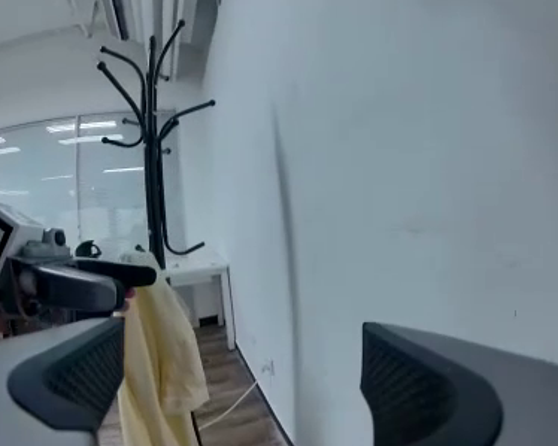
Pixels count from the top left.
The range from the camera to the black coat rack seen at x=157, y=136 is 55.3 cm.
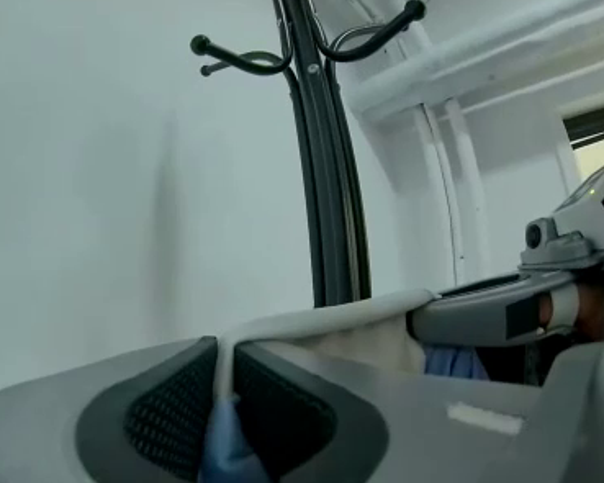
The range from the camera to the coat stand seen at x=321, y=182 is 23.7 cm.
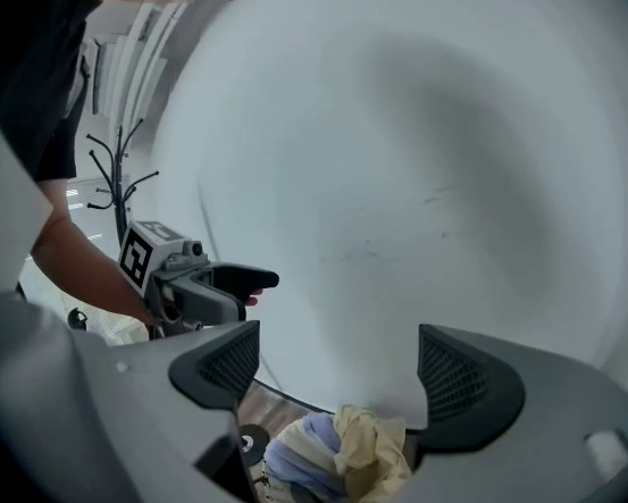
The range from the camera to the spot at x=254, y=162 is 52.0 cm.
